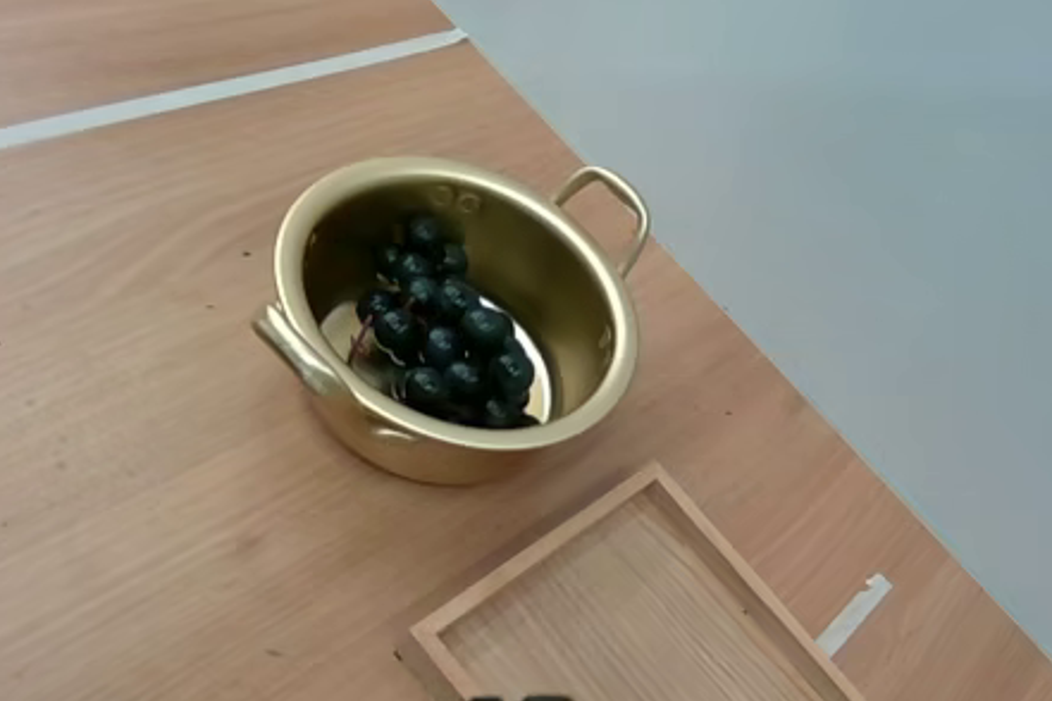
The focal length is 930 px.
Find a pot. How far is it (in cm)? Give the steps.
Pixel: (535, 263)
Edges: (439, 483), (457, 164)
Size in the image = √((457 − 439)² + (483 − 164)²) = 320 px
Physical size ≈ 15.9 cm
Distance from the camera = focal length × physical size / size in the image = 930 × 15.9 / 320 = 46.2 cm
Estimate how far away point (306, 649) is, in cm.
37.5
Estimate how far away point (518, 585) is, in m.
0.420
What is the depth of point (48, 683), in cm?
33.1
